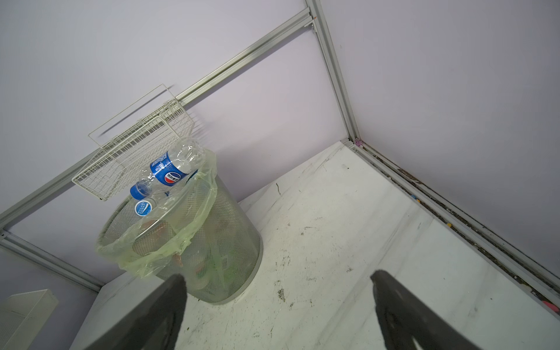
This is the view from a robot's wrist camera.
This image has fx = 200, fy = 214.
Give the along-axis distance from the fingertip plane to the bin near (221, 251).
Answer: approximately 24.2 centimeters
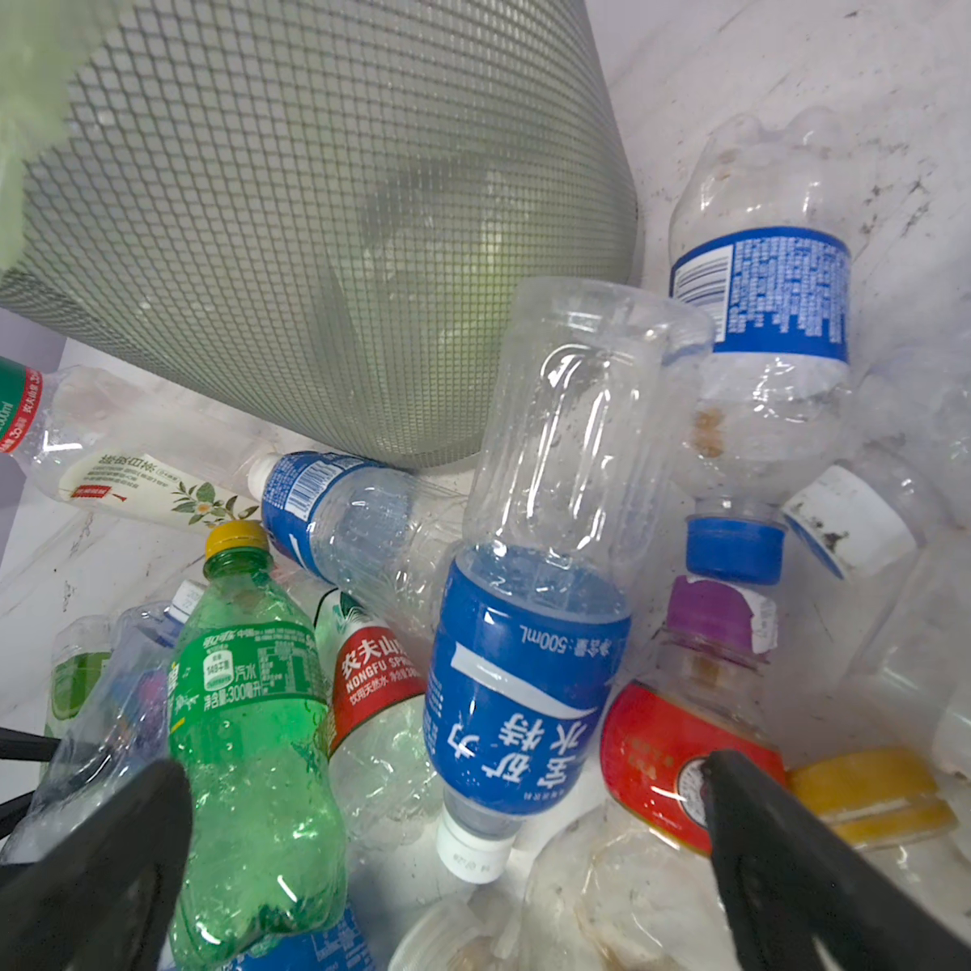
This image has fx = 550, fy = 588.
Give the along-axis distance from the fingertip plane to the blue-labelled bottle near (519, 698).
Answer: approximately 6.5 centimeters
